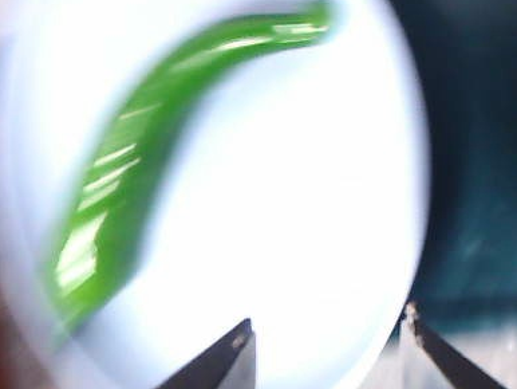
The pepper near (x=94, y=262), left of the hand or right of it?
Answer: Left.
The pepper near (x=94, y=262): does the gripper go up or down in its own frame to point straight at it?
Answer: Down.
